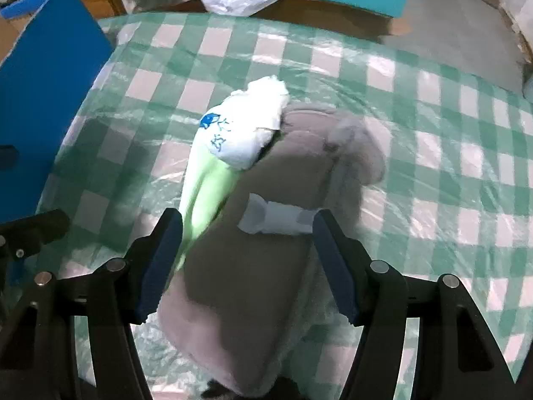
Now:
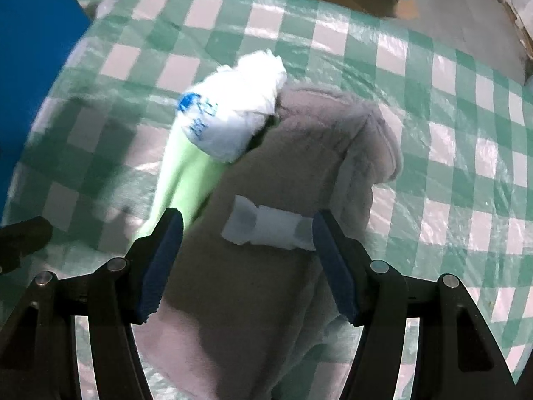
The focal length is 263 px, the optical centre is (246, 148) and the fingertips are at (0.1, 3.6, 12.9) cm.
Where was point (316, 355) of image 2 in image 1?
[320, 338]
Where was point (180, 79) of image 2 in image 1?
[197, 101]
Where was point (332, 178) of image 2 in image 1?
[327, 180]
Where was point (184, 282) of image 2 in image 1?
[205, 268]
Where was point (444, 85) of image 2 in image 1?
[429, 97]
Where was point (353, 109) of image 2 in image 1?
[343, 123]
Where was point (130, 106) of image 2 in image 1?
[155, 124]
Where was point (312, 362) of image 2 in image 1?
[317, 344]
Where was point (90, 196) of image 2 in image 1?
[120, 202]
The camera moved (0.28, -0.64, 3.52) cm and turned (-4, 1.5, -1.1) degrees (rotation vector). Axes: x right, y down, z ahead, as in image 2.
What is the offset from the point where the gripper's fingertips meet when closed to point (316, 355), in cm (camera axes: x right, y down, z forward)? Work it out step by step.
Match in image 1: (320, 338)
Lens distortion: too large to triangulate
Estimated depth ≈ 13.8 cm
Right of the camera ≈ 5.0 cm
Down from the camera ≈ 14.6 cm
From the fingertips = (right, down, depth) - fingertips = (5.0, 14.6, 13.8) - (0.1, 3.6, 12.9) = (4.9, 11.0, 0.9) cm
Would the fingertips close on that exact spot? no
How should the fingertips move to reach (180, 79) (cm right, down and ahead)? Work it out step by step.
Match in image 1: (197, 101)
Lens distortion: too large to triangulate
Estimated depth ≈ 20.9 cm
Right of the camera ≈ -5.5 cm
Down from the camera ≈ -5.8 cm
From the fingertips = (right, down, depth) - fingertips = (-5.5, -5.8, 20.9) - (0.1, 3.6, 12.9) = (-5.6, -9.4, 8.0) cm
Would the fingertips close on that exact spot? no
